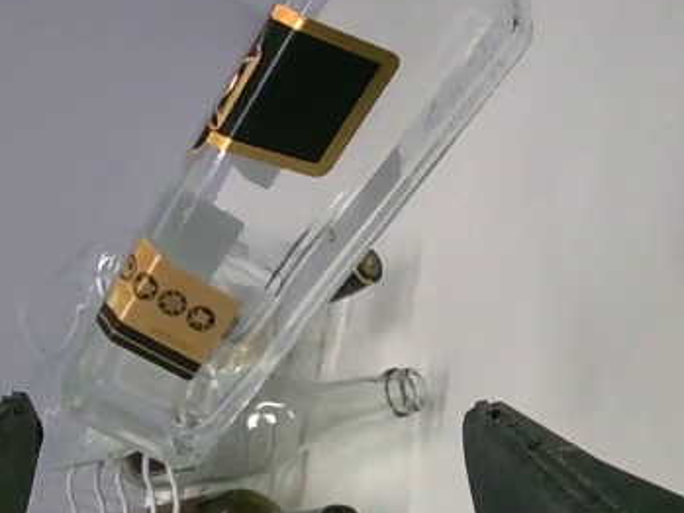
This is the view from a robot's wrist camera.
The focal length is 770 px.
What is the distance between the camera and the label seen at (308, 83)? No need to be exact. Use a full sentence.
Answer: By my estimate, the label seen at (308, 83) is 21 centimeters from the camera.
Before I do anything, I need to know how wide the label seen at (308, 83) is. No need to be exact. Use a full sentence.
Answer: From the image, the width of the label seen at (308, 83) is estimated at 4 centimeters.
